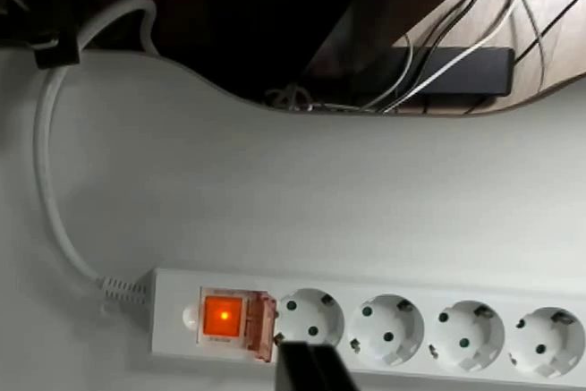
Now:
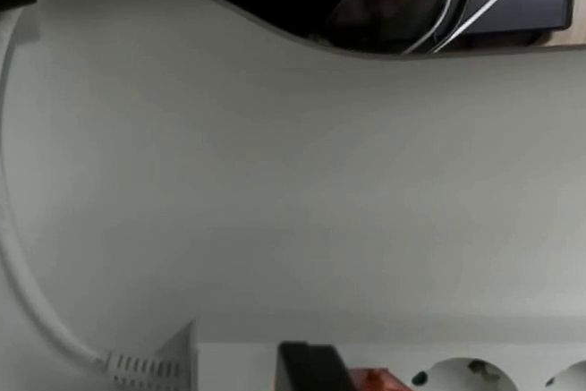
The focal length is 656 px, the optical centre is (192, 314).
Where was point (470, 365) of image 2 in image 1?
[320, 296]
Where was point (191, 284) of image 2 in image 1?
[159, 239]
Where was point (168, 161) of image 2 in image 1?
[150, 162]
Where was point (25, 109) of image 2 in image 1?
[65, 124]
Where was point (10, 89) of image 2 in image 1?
[57, 111]
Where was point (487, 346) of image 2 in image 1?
[325, 281]
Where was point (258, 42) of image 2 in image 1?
[208, 96]
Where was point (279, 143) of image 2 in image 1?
[217, 156]
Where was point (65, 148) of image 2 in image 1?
[88, 149]
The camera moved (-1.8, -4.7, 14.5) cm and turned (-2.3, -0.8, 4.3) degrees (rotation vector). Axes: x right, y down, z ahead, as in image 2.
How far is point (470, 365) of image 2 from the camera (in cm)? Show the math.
Match in image 1: (320, 296)
Lens distortion: small
With the camera's turn undone = (320, 296) rotated by (2.3, 0.8, -4.3) degrees = (327, 260)
Shift in x = 327 - 470 = -143 px
Pixels from centre = 327 - 192 = 135 px
Depth = (focal length · move right - pixels from centre · move ahead) / shift = (656 · (-1.8) - 135 · 14.5) / (-143) = (-1180.8 - 1957.5) / (-143) = -3138.3 / (-143) = 21.9 cm
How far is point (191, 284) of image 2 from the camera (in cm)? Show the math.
Match in image 1: (159, 239)
Lens distortion: small
With the camera's turn undone = (159, 239) rotated by (2.3, 0.8, -4.3) degrees = (161, 215)
Shift in y = 215 - 284 = -69 px
Pixels from centre = 215 - 314 = -99 px
Depth = (focal length · move down - pixels from centre · move ahead) / shift = (656 · (-4.7) - (-99) · 14.5) / (-69) = (-3083.2 - (-1435.5)) / (-69) = -1647.7 / (-69) = 23.9 cm
